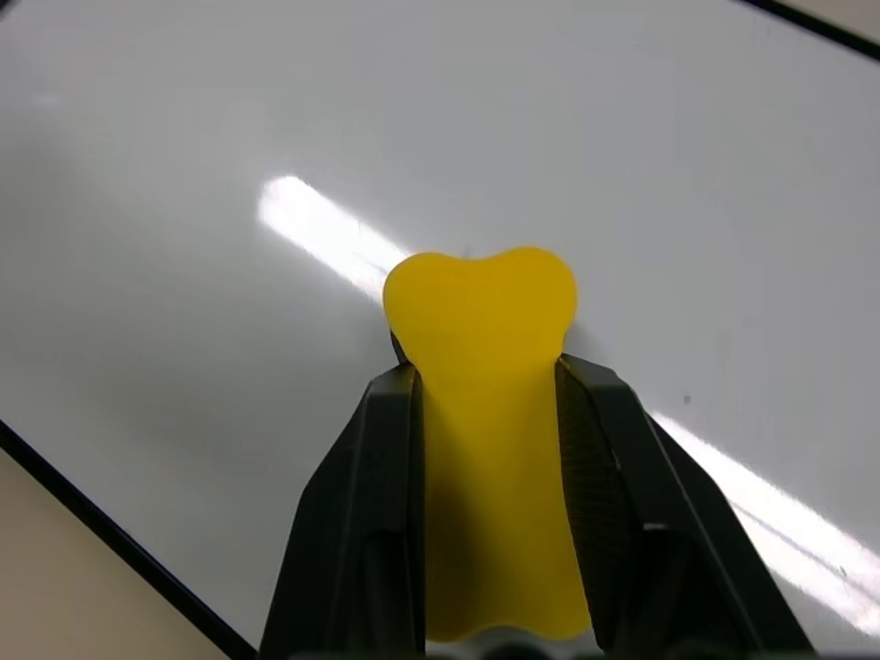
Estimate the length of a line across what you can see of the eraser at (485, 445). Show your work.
Actual size ≈ 6.4 cm
Endpoints: (477, 258), (494, 626)
Size in the image = sqrt((494 - 477)^2 + (626 - 258)^2) = 368 px
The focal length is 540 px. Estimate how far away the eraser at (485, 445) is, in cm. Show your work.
Distance from the camera = focal length * actual size / size in the image = 540 * 6.4 / 368 = 9.4 cm
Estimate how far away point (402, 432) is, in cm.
7.2
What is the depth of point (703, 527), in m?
0.062
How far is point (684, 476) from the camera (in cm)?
6.7
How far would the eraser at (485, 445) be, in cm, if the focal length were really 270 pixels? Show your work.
Distance from the camera = focal length * actual size / size in the image = 270 * 6.4 / 368 = 4.7 cm
